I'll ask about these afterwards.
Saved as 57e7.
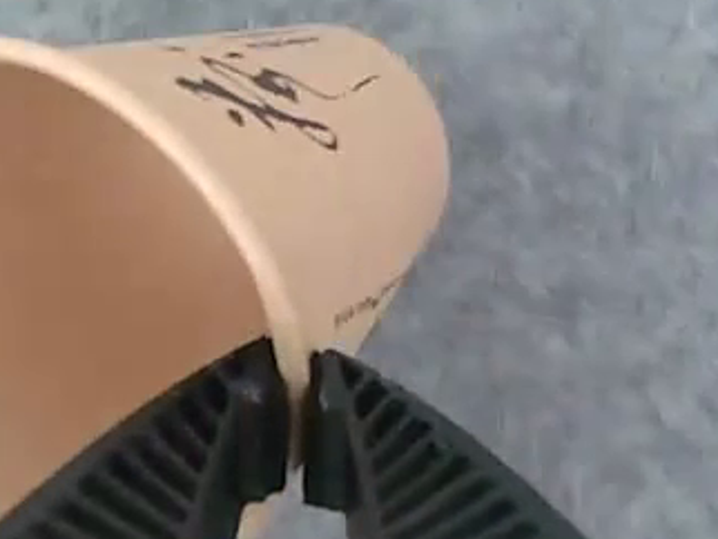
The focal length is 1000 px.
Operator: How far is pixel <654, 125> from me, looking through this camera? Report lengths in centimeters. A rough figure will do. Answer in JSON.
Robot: {"result_cm": 23}
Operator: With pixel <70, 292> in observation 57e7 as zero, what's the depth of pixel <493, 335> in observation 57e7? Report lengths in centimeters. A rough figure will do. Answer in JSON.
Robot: {"result_cm": 3}
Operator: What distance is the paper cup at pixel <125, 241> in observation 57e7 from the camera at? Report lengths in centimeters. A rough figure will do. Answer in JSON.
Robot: {"result_cm": 19}
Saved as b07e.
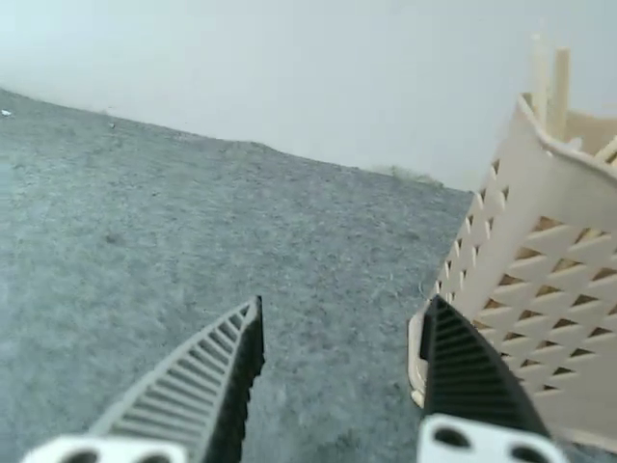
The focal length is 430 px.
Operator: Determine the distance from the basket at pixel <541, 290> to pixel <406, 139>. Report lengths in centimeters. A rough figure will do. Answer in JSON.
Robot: {"result_cm": 30}
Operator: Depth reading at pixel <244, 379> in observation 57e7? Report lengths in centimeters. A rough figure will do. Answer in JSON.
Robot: {"result_cm": 12}
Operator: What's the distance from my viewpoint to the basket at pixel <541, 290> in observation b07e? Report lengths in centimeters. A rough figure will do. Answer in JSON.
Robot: {"result_cm": 18}
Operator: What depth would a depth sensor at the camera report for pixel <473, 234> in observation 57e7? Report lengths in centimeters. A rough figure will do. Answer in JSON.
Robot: {"result_cm": 22}
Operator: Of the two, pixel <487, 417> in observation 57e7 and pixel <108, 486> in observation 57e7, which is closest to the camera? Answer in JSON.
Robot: {"result": "pixel <108, 486> in observation 57e7"}
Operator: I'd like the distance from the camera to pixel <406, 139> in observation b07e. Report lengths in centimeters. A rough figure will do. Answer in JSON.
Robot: {"result_cm": 45}
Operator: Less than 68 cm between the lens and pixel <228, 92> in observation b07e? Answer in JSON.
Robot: {"result": true}
